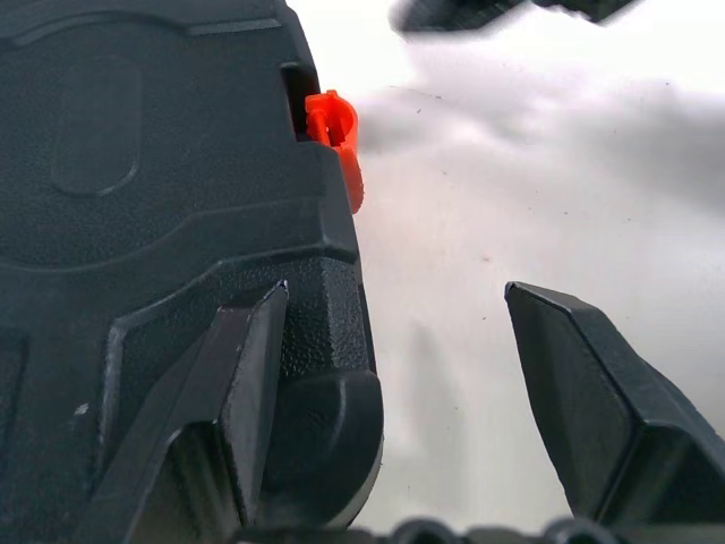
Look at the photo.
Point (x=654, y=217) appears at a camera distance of 181mm.
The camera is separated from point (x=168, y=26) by 155mm.
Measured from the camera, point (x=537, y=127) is 210mm away.
